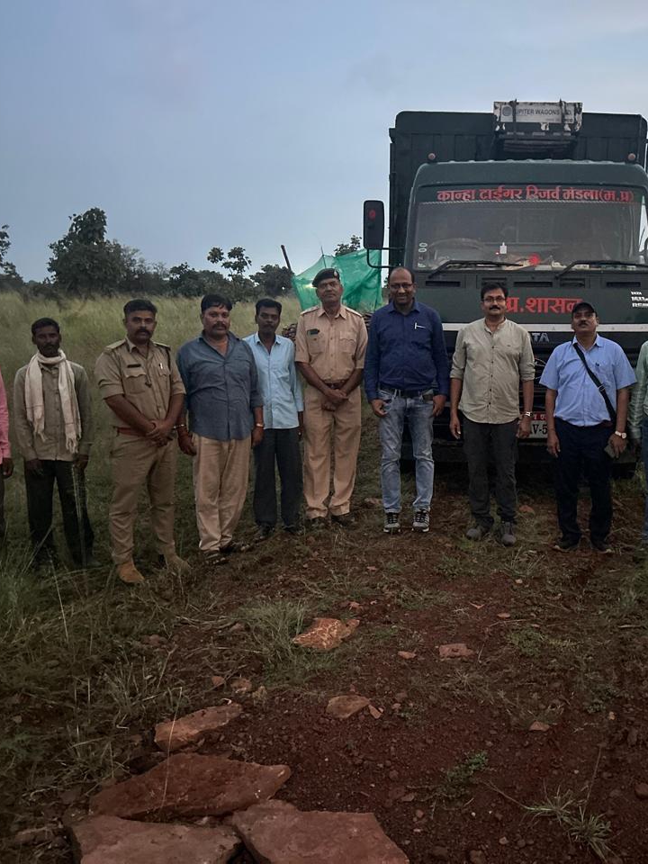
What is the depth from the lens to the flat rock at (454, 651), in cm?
356.2
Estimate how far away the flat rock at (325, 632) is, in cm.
371.9
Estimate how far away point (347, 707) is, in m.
3.086
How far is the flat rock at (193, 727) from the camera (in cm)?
298.0
